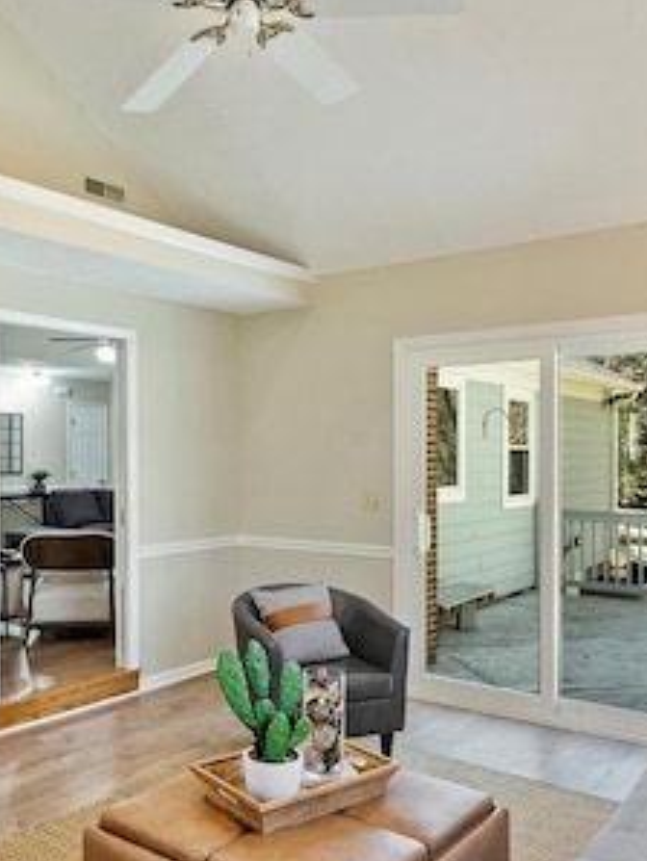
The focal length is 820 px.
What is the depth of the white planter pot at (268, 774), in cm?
232.8
